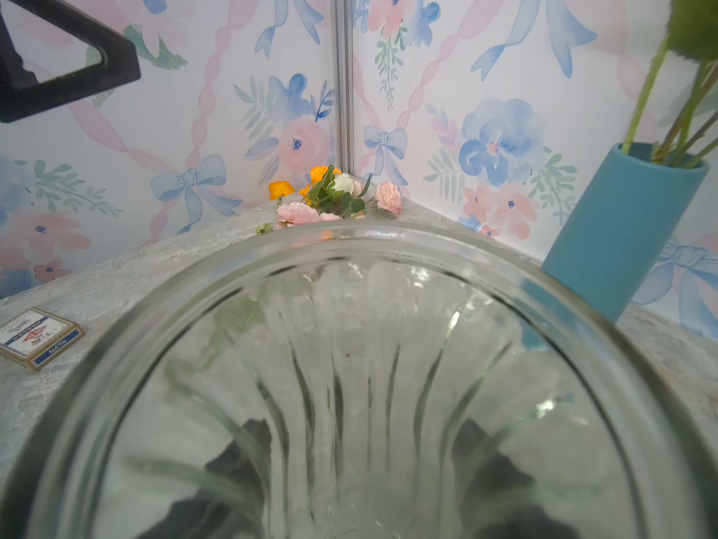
What's the z-distance of the point at 159,268 from the camera? 50.6 centimeters.
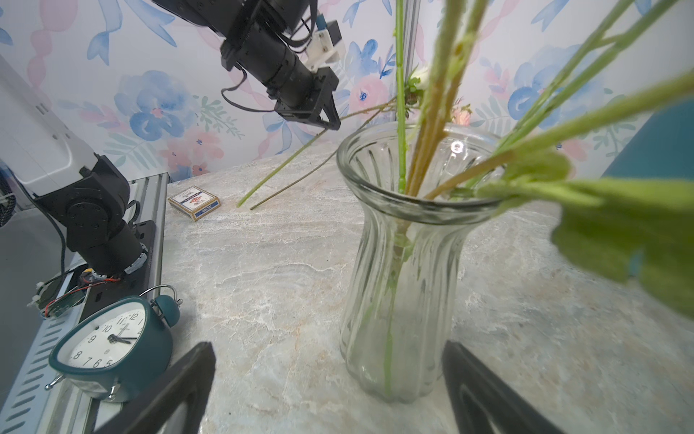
What's the z-distance of the point at 259,217 from the camera? 45.7 centimeters.
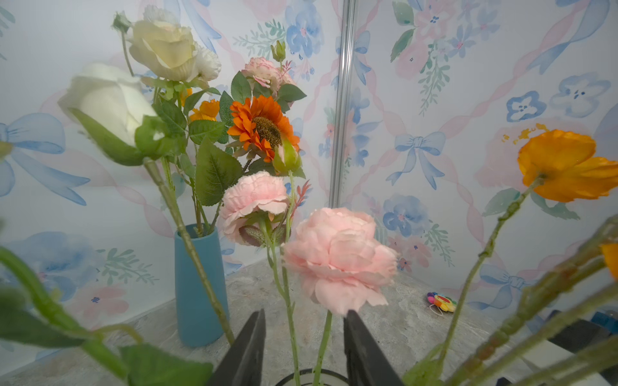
What's the z-distance of the point at 141,247 from the camera? 48.8 centimeters.
